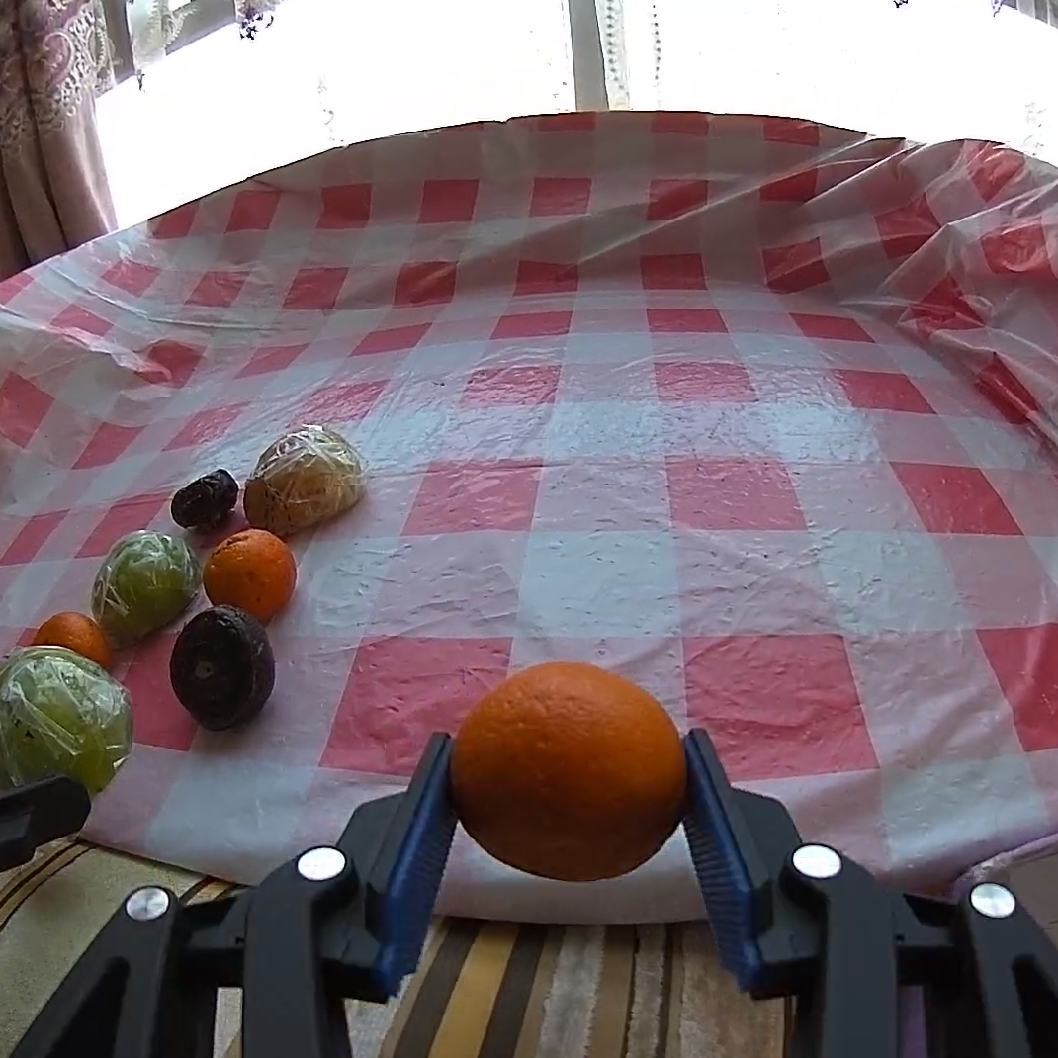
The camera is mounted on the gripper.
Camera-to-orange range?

3.7 inches, roughly.

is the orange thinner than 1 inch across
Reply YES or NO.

NO

